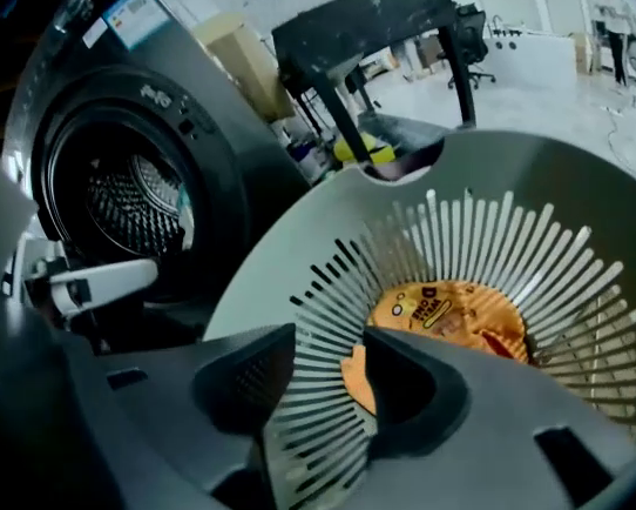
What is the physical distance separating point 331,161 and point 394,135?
1.145ft

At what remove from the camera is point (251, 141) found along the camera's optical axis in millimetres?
211

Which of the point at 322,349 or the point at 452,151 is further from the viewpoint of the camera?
the point at 322,349

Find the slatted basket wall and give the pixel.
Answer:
(503,235)

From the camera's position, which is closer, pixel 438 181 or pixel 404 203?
pixel 438 181

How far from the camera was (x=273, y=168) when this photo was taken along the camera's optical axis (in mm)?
247

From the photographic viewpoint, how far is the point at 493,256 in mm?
167

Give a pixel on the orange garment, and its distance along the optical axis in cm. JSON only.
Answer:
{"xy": [457, 321], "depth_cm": 20.7}

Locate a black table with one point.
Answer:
(360, 13)

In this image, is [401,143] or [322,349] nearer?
[322,349]

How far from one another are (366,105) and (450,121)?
2.702 ft

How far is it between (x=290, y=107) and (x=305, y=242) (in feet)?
2.74

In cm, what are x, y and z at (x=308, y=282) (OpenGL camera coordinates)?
(-1.1, -3.1, -19.7)

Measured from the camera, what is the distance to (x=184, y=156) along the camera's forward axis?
0.20m

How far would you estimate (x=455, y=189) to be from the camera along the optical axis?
5.64 inches

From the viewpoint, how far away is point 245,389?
6.3 cm

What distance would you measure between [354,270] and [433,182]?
14.3 cm

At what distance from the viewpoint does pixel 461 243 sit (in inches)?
7.43

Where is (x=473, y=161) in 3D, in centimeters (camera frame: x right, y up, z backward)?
(14.0, 8.2, -11.2)

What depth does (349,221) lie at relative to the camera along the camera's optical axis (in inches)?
7.43
